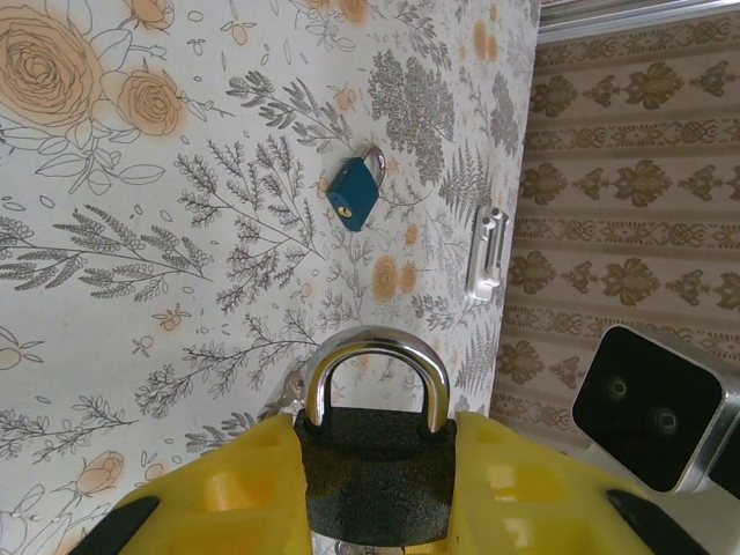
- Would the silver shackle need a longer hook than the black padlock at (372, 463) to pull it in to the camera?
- yes
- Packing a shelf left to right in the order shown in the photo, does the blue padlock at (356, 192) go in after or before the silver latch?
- before
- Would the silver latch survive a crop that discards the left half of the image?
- yes
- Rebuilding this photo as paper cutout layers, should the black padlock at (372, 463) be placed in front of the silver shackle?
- yes
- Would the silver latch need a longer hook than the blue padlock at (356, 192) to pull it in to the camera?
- yes
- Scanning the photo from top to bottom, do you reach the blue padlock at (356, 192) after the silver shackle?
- no
